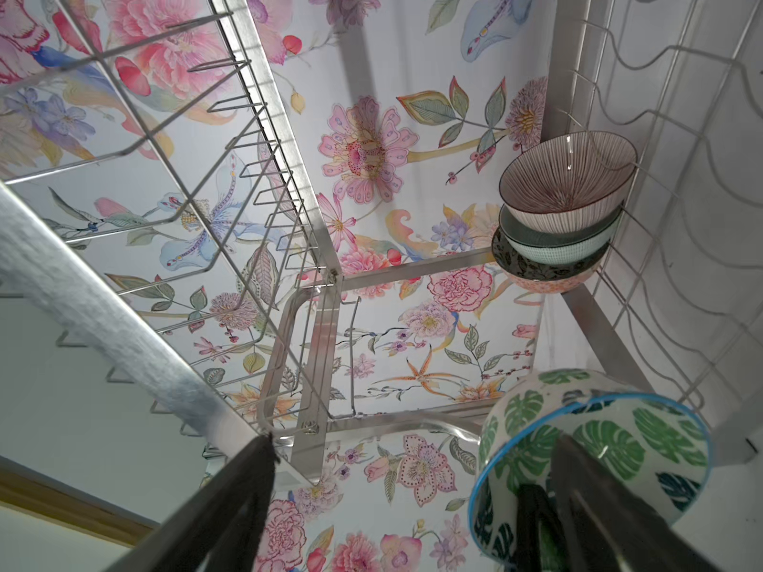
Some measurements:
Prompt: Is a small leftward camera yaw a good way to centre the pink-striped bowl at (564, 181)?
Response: No.

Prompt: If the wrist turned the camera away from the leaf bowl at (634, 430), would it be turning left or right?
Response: Left.

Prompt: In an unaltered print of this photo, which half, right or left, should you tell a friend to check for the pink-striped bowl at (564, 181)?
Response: Right.

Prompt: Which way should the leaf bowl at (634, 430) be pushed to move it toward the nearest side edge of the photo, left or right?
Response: Right.

